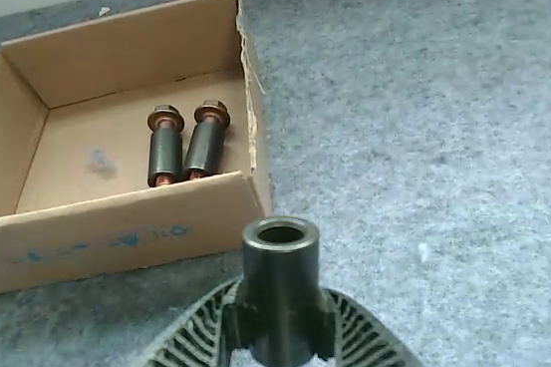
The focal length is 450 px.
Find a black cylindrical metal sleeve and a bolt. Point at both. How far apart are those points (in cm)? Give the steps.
Black cylindrical metal sleeve: pixel (165, 143), depth: about 24.9 cm
Bolt: pixel (165, 123), depth: about 26.1 cm
Offset across the image: about 1.4 cm
Depth offset = 26.1 - 24.9 = 1.2 cm
Distance = sqrt(offset across the image^2 + depth offset^2) = sqrt(1.4^2 + 1.2^2) = 1.8 cm
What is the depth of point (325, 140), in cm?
25.4
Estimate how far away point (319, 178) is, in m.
0.24
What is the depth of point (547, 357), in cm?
16.9
